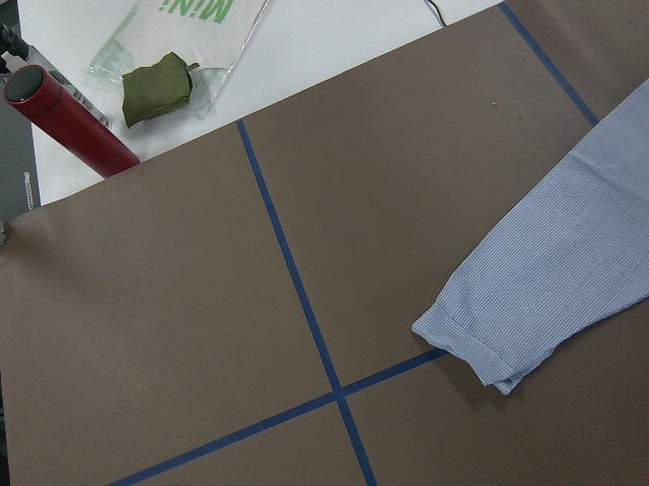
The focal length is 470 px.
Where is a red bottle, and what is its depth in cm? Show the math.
Location: (32, 91)
Edge pixels: (56, 140), (85, 108)
Size in pixels = √((85 − 56)² + (140 − 108)²) = 43 px
True size ≈ 6.0 cm
Depth = focal length × true size / size in pixels = 470 × 6.0 / 43 = 65.6 cm
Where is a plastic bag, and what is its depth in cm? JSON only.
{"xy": [208, 32], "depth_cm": 88.0}
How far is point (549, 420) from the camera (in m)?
0.459
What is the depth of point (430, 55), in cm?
64.6
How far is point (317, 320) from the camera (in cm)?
54.1
